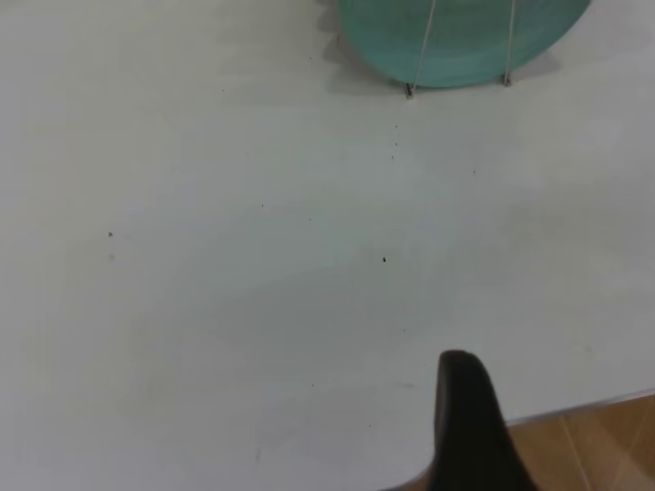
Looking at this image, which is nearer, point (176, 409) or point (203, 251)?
point (176, 409)

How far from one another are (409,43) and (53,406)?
0.395 m

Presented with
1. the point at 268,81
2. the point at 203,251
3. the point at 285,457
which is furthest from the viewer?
the point at 268,81

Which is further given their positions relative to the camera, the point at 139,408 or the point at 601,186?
the point at 601,186

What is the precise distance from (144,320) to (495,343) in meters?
0.254

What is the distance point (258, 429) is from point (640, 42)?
1.500 ft

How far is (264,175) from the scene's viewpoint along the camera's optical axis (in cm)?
51.4

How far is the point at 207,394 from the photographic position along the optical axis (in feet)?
1.436

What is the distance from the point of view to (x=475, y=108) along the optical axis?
20.90 inches

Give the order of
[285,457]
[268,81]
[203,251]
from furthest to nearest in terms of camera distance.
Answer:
[268,81] → [203,251] → [285,457]

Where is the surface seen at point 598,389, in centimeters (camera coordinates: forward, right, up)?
(42.4, 17.7, -9.2)

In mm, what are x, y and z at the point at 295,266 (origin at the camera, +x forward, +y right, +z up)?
(476, -30, -10)

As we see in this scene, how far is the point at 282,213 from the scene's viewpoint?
49.7cm

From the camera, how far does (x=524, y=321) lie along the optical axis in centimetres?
44.7

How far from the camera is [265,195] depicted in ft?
1.658

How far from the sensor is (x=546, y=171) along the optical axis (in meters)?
0.500

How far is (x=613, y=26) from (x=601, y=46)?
28 mm

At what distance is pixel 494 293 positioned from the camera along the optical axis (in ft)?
1.501

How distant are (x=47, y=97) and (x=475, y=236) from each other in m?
0.392

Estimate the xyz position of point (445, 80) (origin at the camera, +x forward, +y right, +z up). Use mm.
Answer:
(537, 95, 148)

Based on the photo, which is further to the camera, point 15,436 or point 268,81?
point 268,81

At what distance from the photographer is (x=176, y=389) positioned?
440mm

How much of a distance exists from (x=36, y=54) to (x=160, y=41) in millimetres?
115
